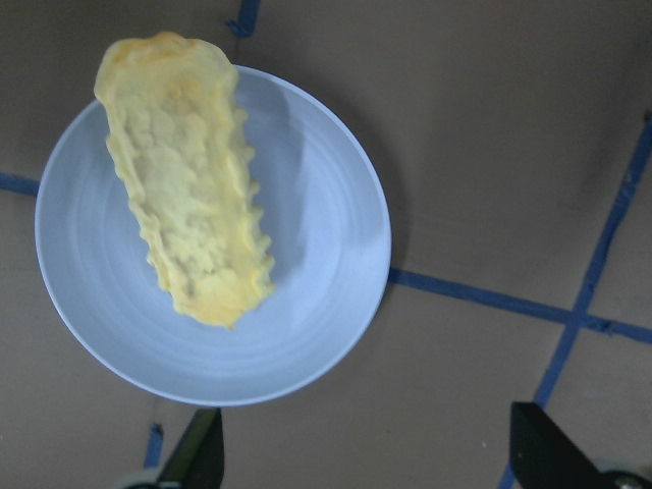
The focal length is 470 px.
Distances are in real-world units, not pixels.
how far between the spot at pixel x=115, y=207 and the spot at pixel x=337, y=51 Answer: around 0.158m
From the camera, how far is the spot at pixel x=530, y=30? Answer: around 0.264m
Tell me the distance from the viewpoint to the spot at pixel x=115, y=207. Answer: around 0.280m
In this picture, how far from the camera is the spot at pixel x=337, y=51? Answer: around 0.267m
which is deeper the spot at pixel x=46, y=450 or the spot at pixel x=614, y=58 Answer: the spot at pixel x=46, y=450
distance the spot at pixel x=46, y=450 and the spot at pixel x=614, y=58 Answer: around 0.439m
